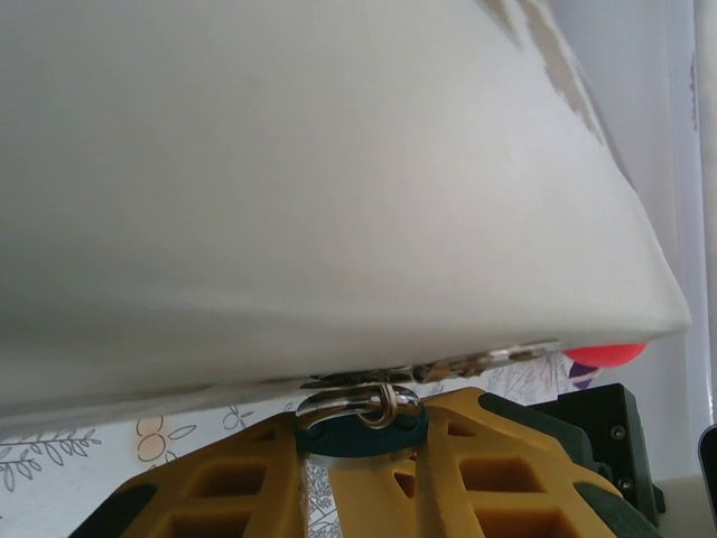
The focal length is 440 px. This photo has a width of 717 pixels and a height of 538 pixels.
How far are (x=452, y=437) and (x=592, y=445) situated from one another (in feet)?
0.309

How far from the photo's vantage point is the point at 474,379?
338 mm

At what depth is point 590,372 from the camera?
0.453 meters

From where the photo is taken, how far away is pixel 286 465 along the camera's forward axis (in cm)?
6.9

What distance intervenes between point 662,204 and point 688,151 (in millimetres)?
71

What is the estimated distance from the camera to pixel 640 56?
584 mm

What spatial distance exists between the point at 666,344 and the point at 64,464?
693 mm

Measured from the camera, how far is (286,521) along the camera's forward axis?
0.215 ft

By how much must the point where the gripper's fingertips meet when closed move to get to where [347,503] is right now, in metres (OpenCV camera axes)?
(-0.003, 0.023, 0.014)

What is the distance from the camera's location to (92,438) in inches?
5.35

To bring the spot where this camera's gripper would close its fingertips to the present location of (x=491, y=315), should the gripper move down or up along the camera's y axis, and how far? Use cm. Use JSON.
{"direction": "up", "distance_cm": 2.7}

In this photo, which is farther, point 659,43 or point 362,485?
point 659,43

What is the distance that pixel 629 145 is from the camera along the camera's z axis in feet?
1.984

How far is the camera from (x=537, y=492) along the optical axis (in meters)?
0.063

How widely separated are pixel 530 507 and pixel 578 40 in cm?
72.9

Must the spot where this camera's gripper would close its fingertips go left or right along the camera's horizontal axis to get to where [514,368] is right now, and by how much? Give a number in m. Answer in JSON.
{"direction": "right", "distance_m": 0.146}

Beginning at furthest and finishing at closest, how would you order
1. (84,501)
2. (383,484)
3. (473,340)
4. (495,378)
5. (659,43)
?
(659,43) > (495,378) > (84,501) > (383,484) > (473,340)

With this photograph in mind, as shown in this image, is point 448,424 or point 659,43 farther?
point 659,43

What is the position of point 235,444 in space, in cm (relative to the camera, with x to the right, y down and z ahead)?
(-2.0, 3.0, 7.6)

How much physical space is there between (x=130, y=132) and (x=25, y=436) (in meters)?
0.114

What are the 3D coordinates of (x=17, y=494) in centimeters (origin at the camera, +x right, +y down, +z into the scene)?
(-9.3, 6.3, 12.1)

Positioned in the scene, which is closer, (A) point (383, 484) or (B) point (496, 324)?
(B) point (496, 324)

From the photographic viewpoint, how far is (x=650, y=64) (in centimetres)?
57.9

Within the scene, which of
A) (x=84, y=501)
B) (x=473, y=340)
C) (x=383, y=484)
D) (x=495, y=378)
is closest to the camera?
(x=473, y=340)

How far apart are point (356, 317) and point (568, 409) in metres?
0.127

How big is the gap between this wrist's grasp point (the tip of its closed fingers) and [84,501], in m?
0.100

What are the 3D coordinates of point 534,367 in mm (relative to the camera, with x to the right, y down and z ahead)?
(182, 98, 442)
